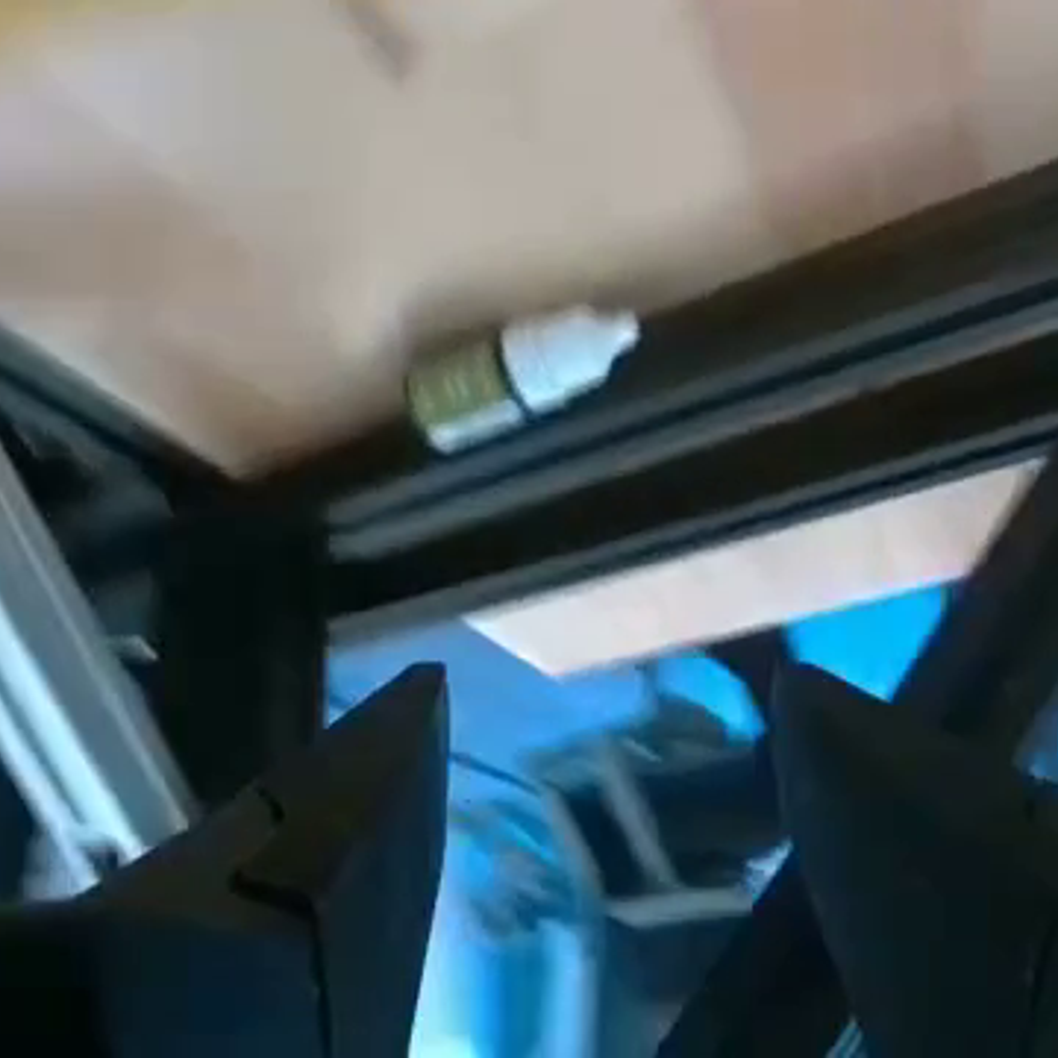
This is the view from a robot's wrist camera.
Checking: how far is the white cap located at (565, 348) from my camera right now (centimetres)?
around 19.1 cm
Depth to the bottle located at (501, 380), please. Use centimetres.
around 19.4 cm
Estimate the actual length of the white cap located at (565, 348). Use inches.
around 1.0 in
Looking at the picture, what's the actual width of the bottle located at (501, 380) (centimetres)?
around 1.8 cm
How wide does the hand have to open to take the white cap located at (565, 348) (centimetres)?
around 1.6 cm
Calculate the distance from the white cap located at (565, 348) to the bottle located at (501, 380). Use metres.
around 0.015 m
